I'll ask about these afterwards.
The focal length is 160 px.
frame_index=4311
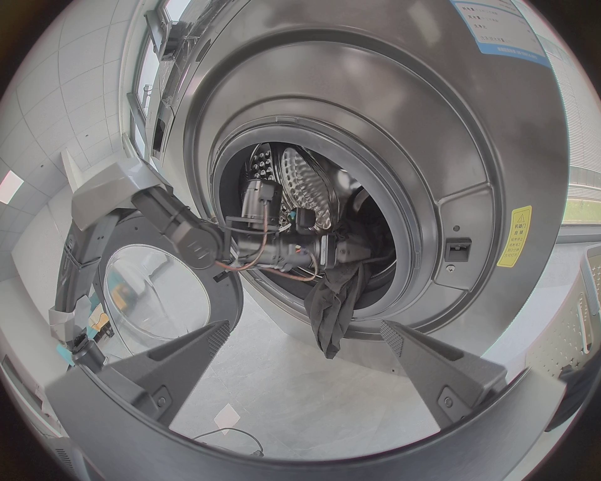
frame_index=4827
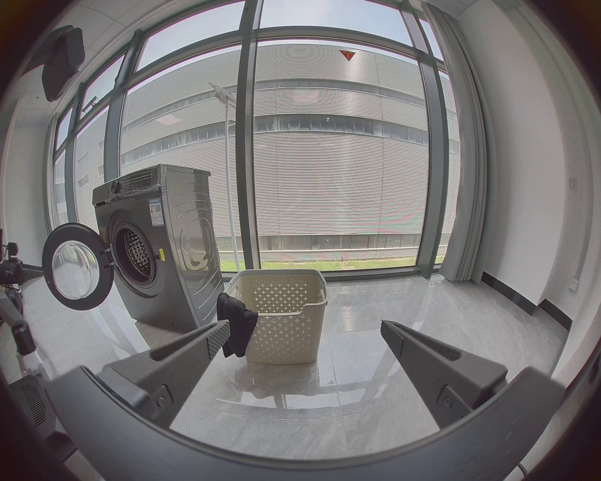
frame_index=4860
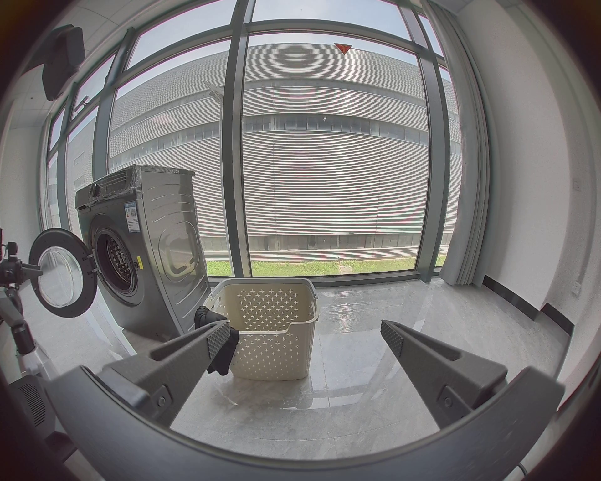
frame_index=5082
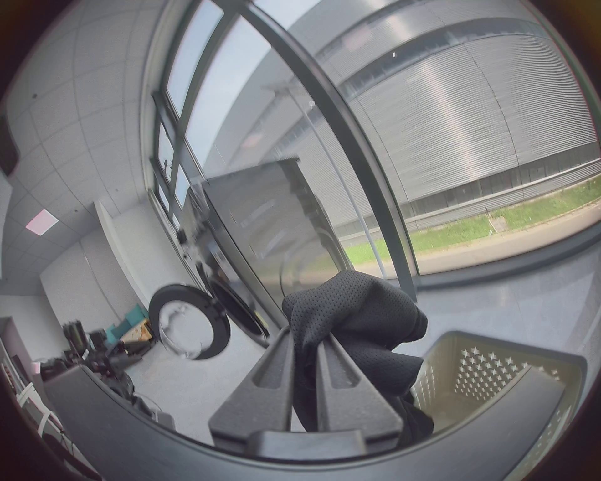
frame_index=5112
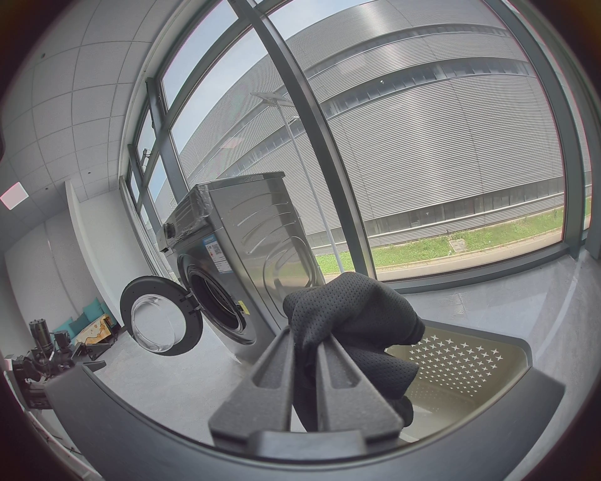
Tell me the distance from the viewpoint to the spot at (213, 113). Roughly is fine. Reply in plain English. 959 mm.
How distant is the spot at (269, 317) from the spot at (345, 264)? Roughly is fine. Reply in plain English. It's about 637 mm.
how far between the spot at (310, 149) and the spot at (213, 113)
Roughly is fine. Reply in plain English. About 902 mm, straight-line.
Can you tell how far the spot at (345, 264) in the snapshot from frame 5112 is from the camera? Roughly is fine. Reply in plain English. It's 962 mm away.
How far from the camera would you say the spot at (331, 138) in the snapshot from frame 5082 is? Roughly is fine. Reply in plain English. Depth: 662 mm.
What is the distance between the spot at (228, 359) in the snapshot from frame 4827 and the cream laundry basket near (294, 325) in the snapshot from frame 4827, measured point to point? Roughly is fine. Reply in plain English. The distance is about 403 mm.
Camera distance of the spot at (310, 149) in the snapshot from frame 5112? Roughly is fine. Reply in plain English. Approximately 777 mm.
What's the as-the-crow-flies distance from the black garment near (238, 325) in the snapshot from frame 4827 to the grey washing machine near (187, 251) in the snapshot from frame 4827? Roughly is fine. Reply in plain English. Roughly 423 mm.
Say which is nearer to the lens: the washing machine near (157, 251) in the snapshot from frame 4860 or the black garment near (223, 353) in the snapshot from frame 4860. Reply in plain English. It looks like the black garment is nearer.
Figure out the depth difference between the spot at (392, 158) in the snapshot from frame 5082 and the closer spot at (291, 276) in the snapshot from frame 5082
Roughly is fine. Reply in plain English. That's about 135 mm.
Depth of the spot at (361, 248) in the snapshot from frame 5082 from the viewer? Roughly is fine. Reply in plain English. Depth: 868 mm.
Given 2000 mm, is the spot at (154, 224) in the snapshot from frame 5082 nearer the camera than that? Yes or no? no
